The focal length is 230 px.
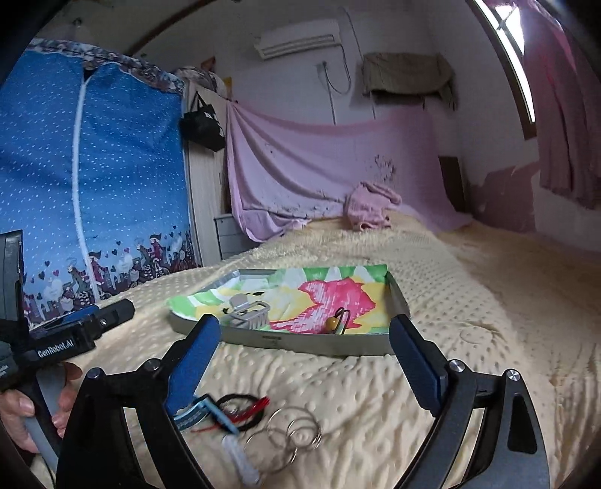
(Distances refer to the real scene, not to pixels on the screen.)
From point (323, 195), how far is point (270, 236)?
0.456 meters

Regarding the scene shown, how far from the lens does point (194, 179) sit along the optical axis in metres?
1.382

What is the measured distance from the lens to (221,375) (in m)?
0.223

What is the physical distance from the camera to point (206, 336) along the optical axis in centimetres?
9.4

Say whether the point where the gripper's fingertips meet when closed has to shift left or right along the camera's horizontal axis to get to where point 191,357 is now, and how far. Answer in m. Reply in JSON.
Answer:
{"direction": "left", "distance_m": 0.045}

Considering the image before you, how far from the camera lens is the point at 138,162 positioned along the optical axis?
0.846m

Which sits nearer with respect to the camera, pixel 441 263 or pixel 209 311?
pixel 209 311

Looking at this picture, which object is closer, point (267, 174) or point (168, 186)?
point (168, 186)

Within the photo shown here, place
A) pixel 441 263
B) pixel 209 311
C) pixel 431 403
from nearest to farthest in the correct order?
pixel 431 403, pixel 209 311, pixel 441 263

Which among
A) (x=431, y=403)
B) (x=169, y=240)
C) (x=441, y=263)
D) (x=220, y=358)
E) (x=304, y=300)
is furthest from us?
(x=169, y=240)

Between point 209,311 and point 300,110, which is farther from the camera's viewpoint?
point 300,110

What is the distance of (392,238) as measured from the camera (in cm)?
89.2

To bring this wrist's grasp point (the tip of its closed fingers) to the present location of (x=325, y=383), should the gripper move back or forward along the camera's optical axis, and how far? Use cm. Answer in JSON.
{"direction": "forward", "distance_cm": 7.4}

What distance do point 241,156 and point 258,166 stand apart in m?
0.162

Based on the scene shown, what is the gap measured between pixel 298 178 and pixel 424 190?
0.960 meters

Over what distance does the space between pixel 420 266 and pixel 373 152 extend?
54.19 inches

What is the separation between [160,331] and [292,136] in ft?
5.861

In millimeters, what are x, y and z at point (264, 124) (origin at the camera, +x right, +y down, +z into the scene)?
(-325, -1104, 1735)

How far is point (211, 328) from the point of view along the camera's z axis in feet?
0.330

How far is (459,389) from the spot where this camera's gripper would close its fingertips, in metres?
0.092

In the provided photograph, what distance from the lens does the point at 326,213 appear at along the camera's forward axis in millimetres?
1430

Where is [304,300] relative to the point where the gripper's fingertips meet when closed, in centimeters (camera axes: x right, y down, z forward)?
(0.3, 5.1, 29.5)

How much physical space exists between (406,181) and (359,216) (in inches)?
26.73

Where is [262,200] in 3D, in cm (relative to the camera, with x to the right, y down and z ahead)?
(-27.1, -36.7, 154.5)

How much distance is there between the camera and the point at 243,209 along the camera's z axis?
156.7 centimetres

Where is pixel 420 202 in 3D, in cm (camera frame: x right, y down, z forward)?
(88.2, -37.8, 152.9)

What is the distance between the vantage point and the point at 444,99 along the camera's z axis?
4.342 ft
